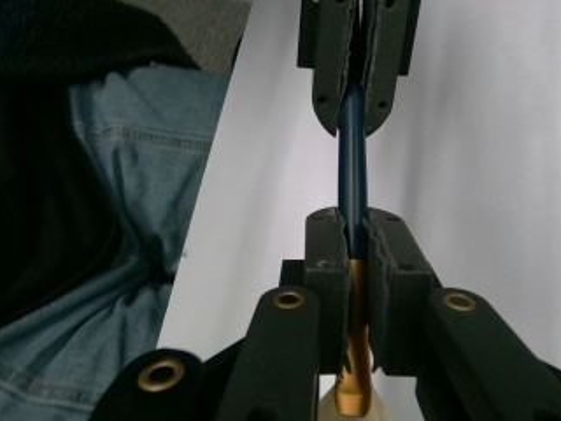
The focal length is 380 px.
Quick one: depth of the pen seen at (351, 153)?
9.3 centimetres

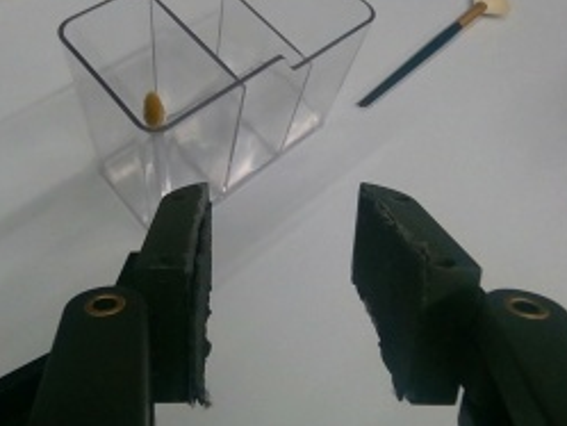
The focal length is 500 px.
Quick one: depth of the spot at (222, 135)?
20.0 centimetres

